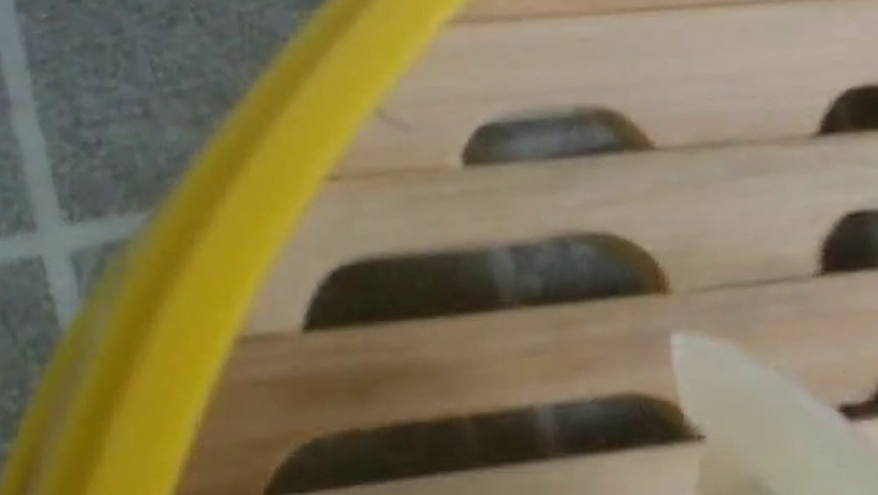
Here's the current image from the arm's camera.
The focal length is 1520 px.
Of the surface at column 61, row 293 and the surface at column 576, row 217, the surface at column 576, row 217 is higher.
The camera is 16 cm above the tabletop.
